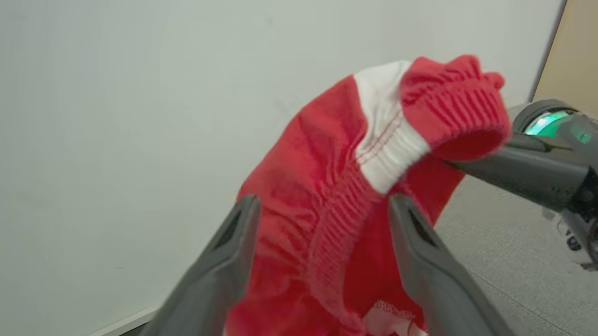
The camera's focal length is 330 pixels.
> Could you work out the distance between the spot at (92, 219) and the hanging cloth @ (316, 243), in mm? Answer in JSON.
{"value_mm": 552}
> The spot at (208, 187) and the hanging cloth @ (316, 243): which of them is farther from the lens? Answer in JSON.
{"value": "spot at (208, 187)"}
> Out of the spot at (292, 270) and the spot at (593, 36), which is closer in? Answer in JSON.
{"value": "spot at (292, 270)"}
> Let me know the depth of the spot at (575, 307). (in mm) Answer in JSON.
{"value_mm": 375}
